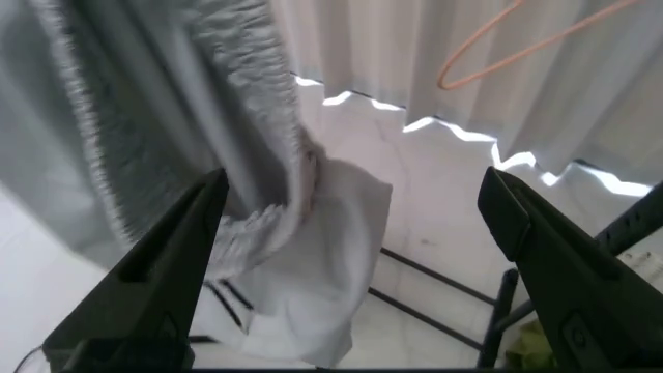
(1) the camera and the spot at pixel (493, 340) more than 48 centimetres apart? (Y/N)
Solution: Y
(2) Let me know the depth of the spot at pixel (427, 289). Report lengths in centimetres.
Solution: 106.3 centimetres
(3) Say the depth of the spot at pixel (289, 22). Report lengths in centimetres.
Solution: 148.6 centimetres
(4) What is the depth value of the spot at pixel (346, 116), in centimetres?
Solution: 153.4 centimetres
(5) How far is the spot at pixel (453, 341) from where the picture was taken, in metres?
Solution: 0.972 metres
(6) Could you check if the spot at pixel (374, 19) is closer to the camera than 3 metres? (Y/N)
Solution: Y
